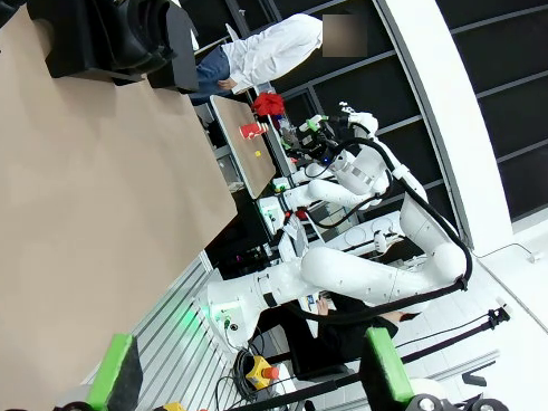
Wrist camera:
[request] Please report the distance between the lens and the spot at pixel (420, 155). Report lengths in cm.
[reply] ~431.6 centimeters
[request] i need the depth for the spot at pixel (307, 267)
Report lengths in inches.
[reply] ~40.1 inches
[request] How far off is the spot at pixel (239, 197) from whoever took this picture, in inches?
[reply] ~81.6 inches
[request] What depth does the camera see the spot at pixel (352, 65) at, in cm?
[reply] ~424.5 centimeters
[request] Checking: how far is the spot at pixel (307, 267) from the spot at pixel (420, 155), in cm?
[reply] ~371.4 centimeters
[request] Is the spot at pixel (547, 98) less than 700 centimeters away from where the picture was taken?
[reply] Yep
